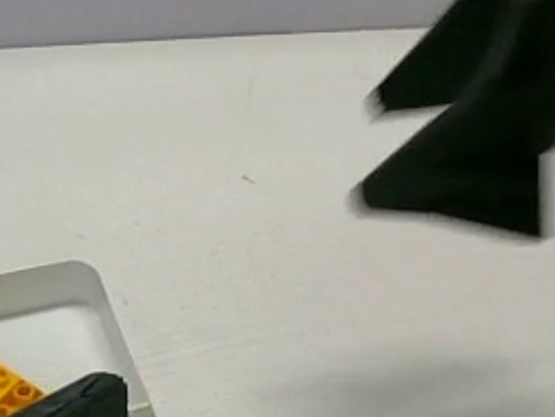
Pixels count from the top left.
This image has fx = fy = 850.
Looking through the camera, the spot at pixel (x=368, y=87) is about 72.2 cm away.
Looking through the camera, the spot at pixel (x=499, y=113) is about 30.9 cm away.
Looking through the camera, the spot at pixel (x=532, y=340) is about 54.6 cm away.
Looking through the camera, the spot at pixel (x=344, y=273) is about 56.5 cm away.
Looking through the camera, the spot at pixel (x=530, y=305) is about 56.9 cm away.
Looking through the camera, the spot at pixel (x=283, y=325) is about 52.6 cm away.
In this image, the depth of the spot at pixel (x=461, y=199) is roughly 33.7 cm.
